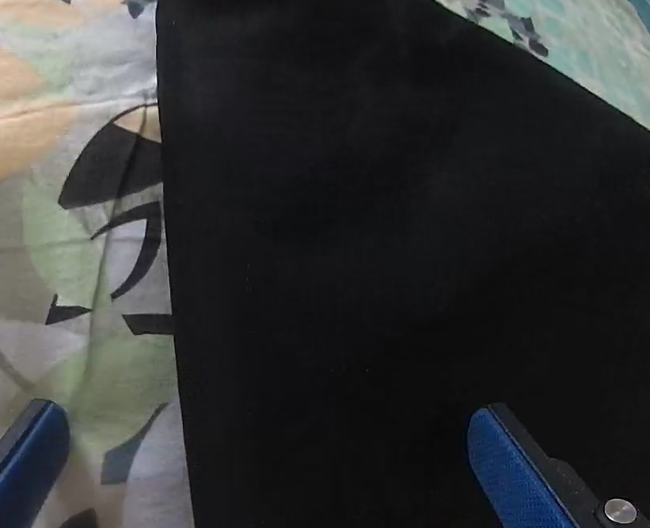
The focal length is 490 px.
I'd like the distance from the camera to point column 207, row 59. Answer: Estimated at 0.124 meters.
Compute the depth of point column 142, row 142 in camera coordinates. Answer: Roughly 0.130 meters from the viewpoint.
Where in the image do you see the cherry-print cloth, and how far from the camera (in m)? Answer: I don't see the cherry-print cloth anywhere in the frame.
Give a pixel on the black pants, and its distance along the optical axis in m. Answer: column 399, row 298, 0.124 meters
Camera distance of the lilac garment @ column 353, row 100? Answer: The camera can't see the lilac garment from here.
